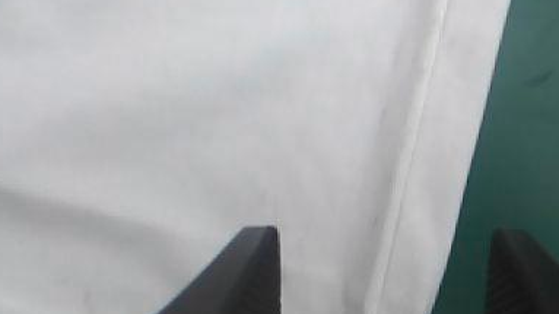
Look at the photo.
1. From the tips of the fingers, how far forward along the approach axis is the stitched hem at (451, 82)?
About 0.094 m
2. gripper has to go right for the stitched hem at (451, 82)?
Yes
